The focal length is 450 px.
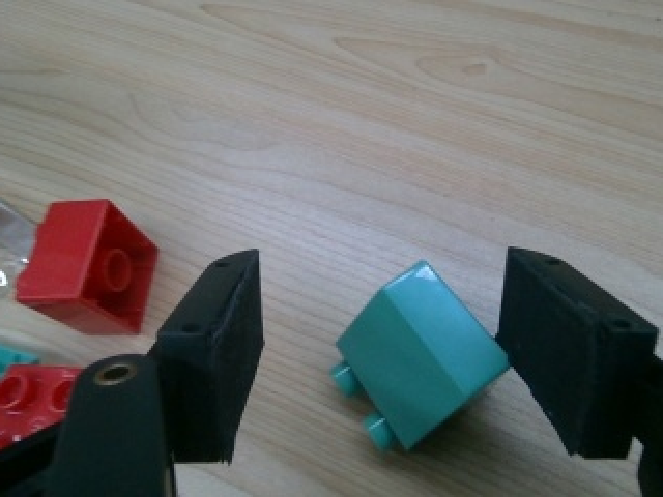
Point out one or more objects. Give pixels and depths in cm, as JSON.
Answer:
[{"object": "red brick", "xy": [88, 266], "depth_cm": 12.3}, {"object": "teal brick", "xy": [421, 355], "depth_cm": 10.1}]

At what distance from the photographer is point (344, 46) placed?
193 millimetres

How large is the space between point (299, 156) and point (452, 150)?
5.6cm

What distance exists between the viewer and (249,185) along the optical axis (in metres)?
0.166

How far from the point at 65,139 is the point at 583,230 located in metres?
0.202

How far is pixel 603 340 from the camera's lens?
66mm

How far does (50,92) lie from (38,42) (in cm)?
4.1

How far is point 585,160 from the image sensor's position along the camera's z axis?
0.151 m

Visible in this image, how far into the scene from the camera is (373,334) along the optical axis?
4.32 inches

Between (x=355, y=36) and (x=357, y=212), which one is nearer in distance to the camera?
(x=357, y=212)

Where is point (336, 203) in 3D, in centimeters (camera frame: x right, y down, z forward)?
(0.2, -1.6, 15.7)

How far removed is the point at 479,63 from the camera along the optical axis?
0.178m

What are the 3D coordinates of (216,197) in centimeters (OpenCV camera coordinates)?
(-4.2, -1.9, 16.6)

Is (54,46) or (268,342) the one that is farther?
(54,46)

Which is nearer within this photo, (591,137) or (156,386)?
(156,386)

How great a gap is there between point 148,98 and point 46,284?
10.5 cm

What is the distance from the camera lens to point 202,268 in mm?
153

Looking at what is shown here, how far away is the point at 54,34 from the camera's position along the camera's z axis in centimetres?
22.7
